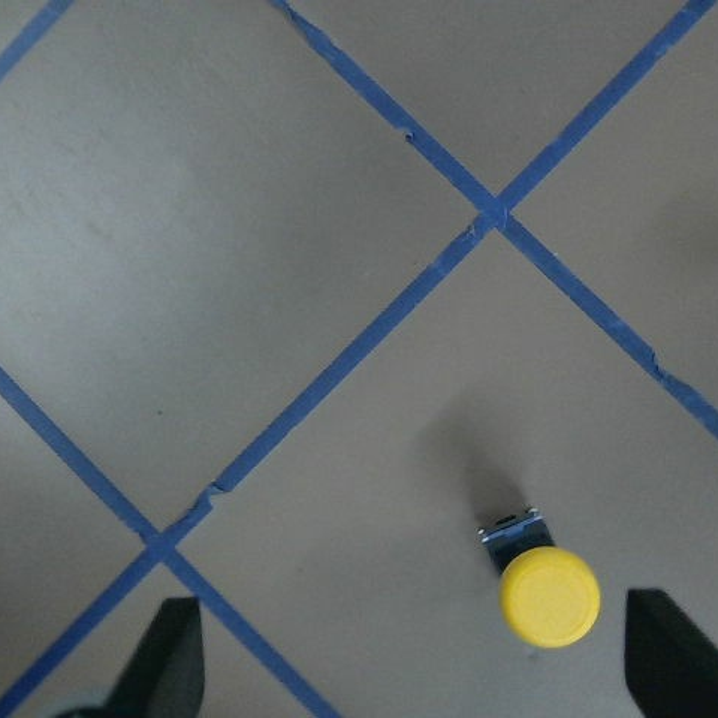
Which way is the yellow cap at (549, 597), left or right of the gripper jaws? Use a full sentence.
Relative to my fingers, the yellow cap at (549, 597) is on my right.

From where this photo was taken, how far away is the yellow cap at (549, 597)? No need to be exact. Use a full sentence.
The z-distance from the camera to the yellow cap at (549, 597) is 266 millimetres.

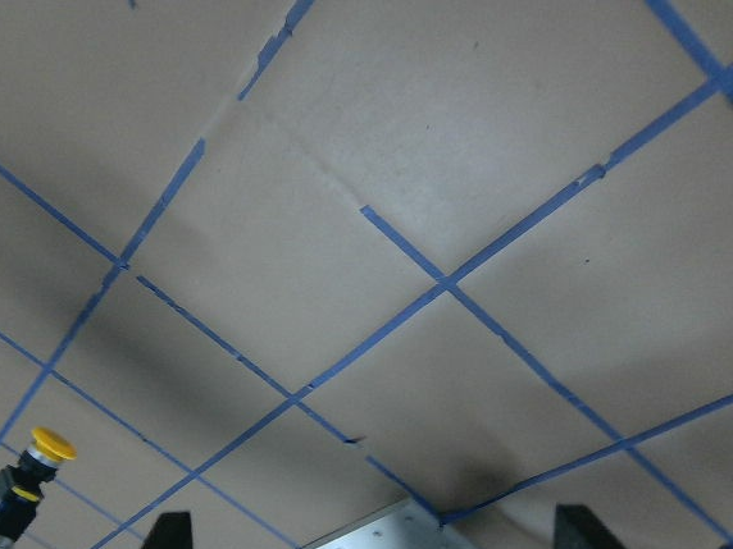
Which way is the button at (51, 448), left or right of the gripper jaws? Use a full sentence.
Relative to my fingers, the button at (51, 448) is on my left.

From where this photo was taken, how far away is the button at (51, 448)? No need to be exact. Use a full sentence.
The z-distance from the camera to the button at (51, 448) is 505 millimetres.

